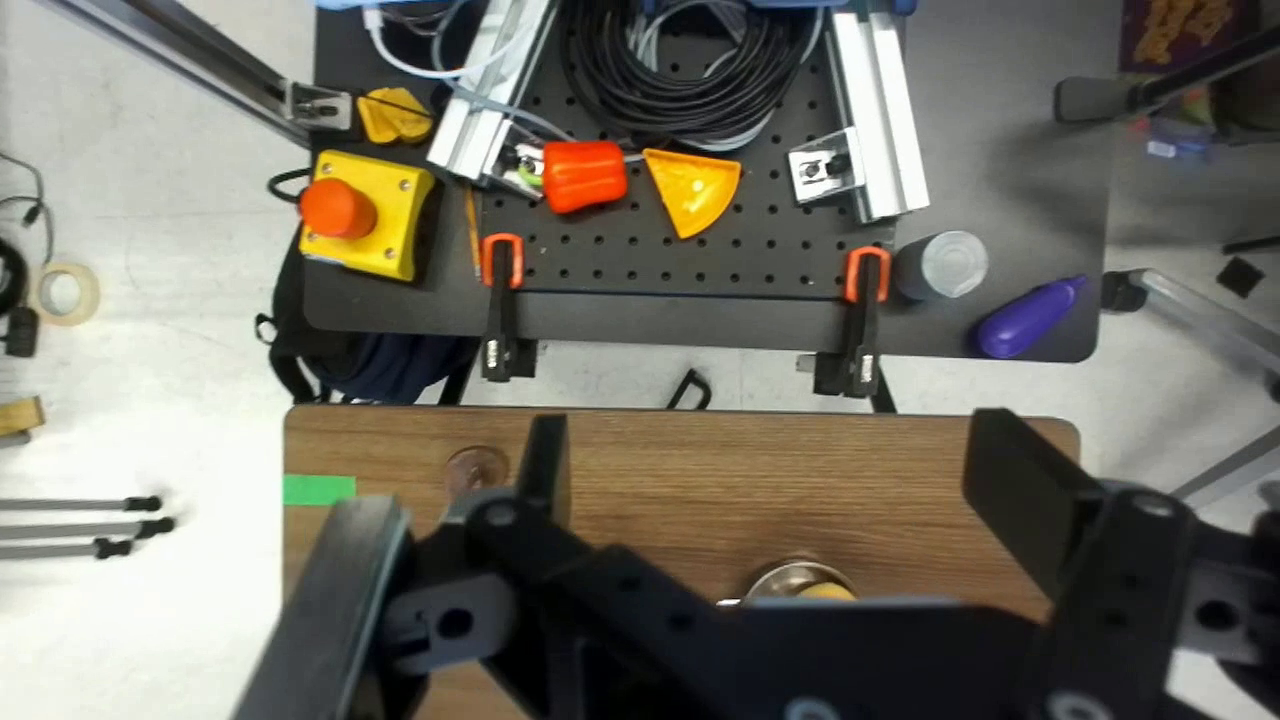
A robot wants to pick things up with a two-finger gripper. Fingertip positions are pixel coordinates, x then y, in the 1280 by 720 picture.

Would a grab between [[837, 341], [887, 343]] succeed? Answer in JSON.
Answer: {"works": true}

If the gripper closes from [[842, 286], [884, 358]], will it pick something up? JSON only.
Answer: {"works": false, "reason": "slips"}

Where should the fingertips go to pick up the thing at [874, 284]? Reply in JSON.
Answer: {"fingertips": [[837, 318], [888, 323]]}

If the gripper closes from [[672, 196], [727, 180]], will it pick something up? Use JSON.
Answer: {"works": false, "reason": "too_narrow"}

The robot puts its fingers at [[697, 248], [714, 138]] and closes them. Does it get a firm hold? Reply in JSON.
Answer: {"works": false, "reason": "blocked"}

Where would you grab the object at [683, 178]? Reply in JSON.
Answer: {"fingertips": [[652, 201], [748, 175]]}

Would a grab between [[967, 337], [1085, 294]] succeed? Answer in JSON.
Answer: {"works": true}

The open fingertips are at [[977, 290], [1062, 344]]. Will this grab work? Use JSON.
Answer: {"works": true}

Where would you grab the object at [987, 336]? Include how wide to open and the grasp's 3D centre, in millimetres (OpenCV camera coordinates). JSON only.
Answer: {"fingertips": [[994, 292], [1051, 337]], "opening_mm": 53, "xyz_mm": [278, -35, 538]}

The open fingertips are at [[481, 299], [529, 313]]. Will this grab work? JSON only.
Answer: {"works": true}

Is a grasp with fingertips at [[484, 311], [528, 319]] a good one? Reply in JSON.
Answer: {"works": true}

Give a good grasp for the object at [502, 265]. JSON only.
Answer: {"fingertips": [[482, 302], [528, 305]]}

